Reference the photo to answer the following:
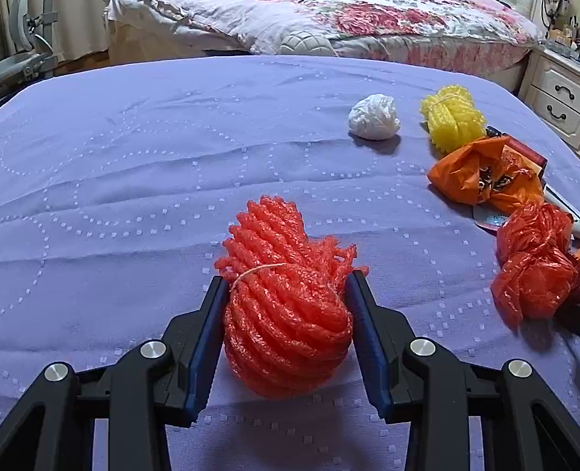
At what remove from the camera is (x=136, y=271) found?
17.6 centimetres

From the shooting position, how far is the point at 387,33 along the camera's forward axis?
632 millimetres

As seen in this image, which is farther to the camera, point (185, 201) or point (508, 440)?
point (185, 201)

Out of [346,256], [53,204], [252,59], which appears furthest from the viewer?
[252,59]

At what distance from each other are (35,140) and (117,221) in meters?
0.186

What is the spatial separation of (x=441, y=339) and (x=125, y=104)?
0.356m

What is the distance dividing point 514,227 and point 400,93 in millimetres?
238

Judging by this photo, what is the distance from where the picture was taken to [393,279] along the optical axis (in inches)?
7.19

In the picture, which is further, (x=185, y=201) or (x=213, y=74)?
(x=213, y=74)

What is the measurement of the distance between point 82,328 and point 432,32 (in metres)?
0.959

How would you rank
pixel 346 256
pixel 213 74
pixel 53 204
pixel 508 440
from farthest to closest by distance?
pixel 213 74, pixel 53 204, pixel 346 256, pixel 508 440

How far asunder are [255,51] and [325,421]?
577 millimetres

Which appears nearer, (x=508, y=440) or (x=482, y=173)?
(x=508, y=440)

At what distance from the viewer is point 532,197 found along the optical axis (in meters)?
0.207

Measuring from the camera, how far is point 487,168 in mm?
215

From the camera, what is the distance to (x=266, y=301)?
100 mm

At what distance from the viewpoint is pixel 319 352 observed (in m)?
0.093

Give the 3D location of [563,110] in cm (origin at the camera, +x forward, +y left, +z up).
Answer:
(126.4, -146.7, 61.6)

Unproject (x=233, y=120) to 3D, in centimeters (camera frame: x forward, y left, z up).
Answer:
(29.0, 5.1, 10.3)

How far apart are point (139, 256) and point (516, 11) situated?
2378 millimetres

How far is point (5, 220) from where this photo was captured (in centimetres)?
19.2

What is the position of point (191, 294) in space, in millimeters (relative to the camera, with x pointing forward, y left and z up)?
(170, 51, -31)

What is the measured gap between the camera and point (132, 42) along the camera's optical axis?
1.380m
